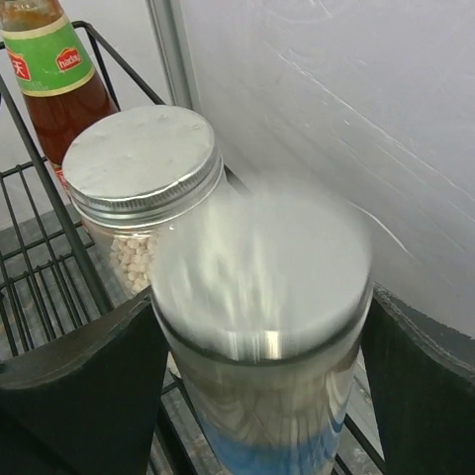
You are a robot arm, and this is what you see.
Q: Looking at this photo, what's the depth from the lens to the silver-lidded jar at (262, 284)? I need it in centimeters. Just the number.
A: 11.4
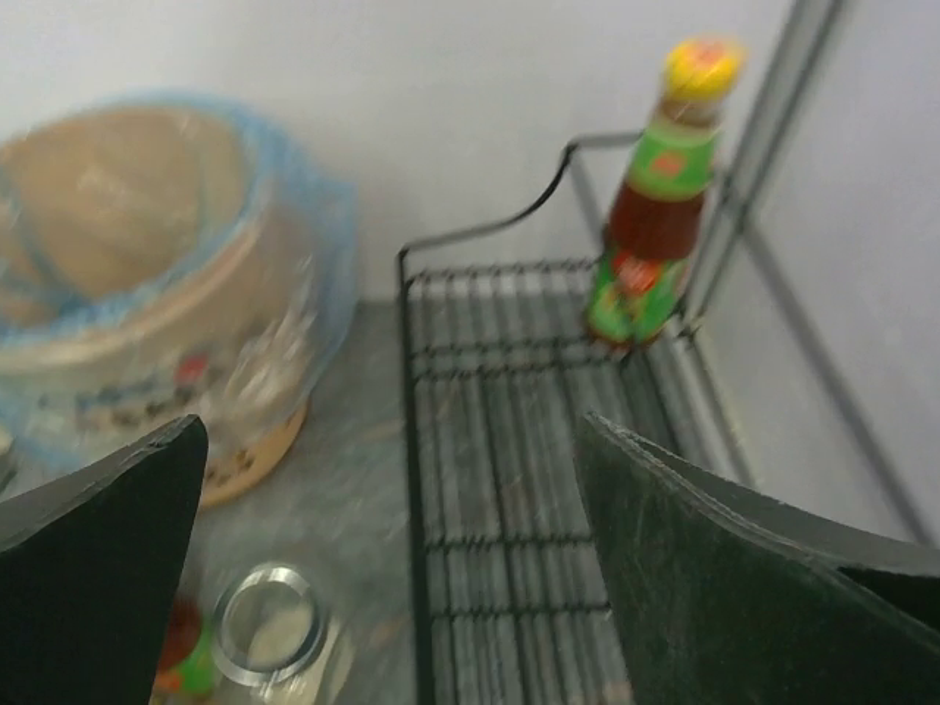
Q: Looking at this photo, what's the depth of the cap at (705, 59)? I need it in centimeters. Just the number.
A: 28.6
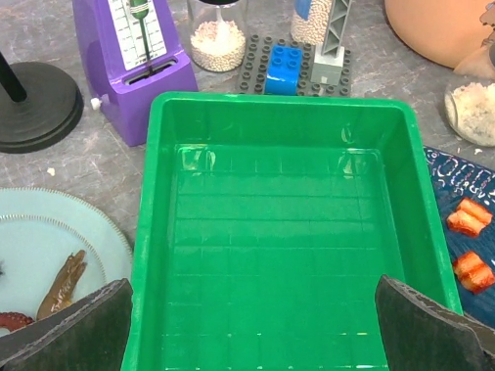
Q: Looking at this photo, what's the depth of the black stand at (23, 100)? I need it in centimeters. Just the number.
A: 42.7
